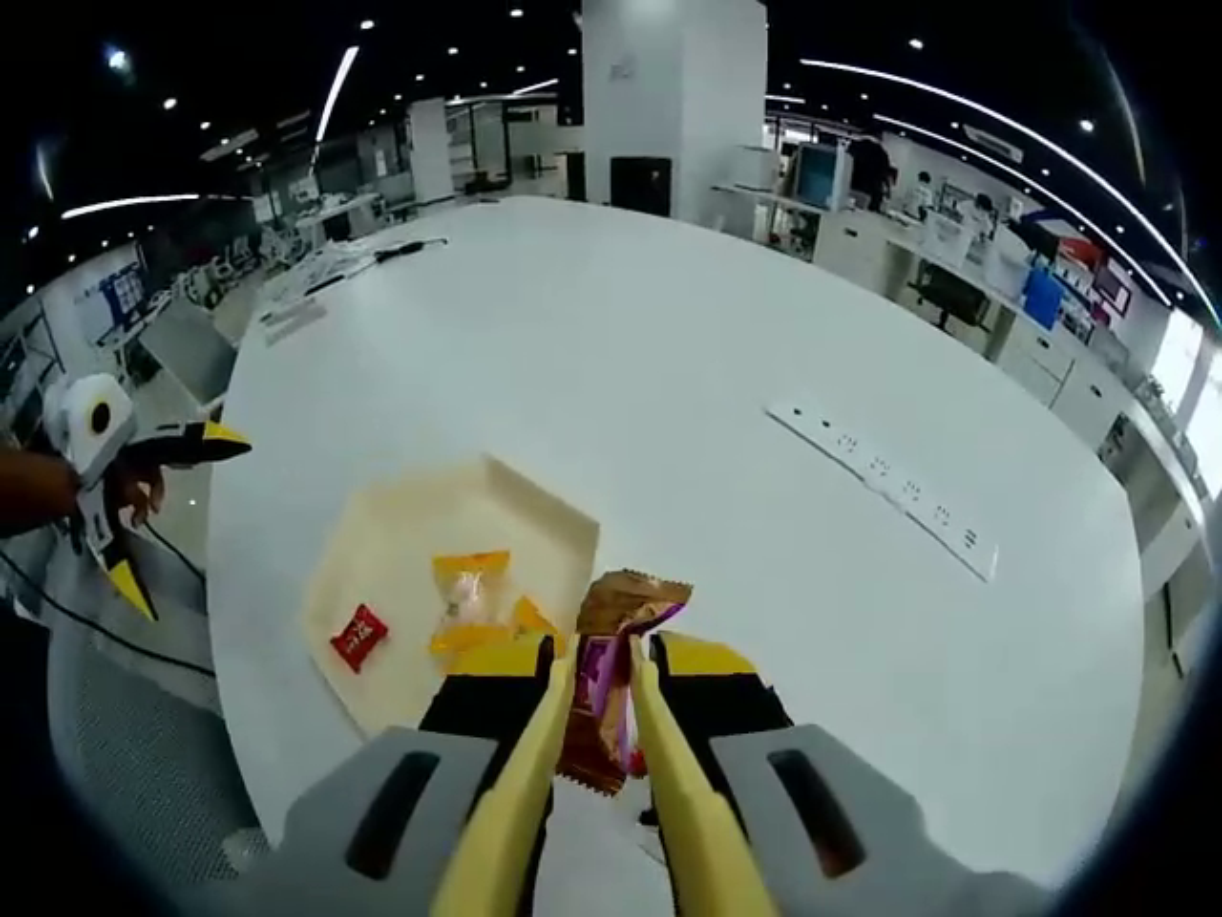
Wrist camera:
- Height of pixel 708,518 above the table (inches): 0.0
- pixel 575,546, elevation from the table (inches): 0.6
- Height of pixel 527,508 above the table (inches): 0.6
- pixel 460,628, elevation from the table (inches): 1.1
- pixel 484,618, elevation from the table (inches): 1.2
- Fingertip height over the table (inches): 4.6
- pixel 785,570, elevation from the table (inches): 0.0
